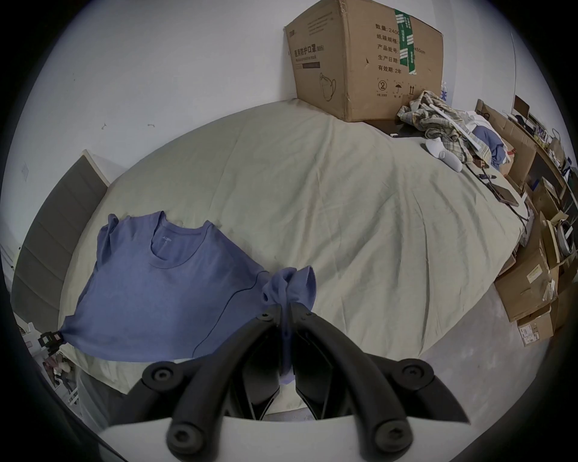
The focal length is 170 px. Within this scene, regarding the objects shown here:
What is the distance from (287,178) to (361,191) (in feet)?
0.468

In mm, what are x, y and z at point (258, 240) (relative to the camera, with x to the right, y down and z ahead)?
(-46, 14, 252)

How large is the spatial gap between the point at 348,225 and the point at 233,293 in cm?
18.8

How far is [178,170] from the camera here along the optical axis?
46.6 centimetres

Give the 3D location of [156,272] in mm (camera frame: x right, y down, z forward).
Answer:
(-233, 71, 236)

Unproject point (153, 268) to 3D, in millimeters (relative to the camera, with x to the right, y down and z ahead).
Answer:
(-243, 67, 240)

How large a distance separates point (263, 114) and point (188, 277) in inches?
29.61

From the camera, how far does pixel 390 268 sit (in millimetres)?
197

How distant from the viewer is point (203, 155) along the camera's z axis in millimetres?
489

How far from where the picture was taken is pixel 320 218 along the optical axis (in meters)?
0.259

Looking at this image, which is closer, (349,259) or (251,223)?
(349,259)

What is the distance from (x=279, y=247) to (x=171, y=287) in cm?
18.3

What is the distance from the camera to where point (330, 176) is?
0.316 meters

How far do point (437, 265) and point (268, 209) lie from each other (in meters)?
0.283

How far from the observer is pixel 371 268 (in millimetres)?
203

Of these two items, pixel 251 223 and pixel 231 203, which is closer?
pixel 251 223

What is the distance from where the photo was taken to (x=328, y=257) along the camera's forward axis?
0.725 feet

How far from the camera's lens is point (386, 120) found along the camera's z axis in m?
0.498

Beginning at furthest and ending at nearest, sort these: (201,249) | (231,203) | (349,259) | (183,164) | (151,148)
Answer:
(151,148) → (183,164) → (231,203) → (201,249) → (349,259)

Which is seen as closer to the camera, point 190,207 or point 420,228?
point 420,228

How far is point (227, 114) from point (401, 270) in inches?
44.23

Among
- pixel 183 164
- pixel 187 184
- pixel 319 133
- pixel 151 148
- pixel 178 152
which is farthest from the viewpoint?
pixel 151 148

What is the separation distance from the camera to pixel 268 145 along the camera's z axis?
1.432 ft
